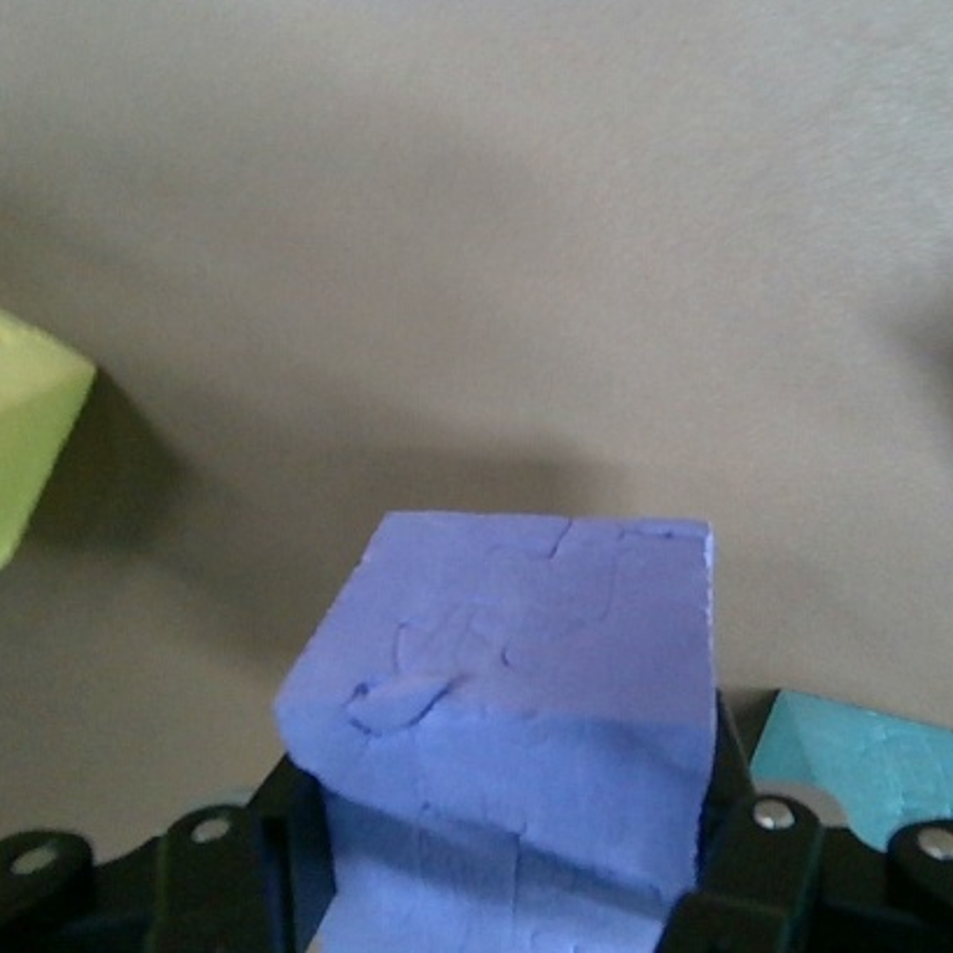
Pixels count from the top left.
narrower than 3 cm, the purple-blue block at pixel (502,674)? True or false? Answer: false
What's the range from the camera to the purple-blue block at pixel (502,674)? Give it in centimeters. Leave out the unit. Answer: 12.2
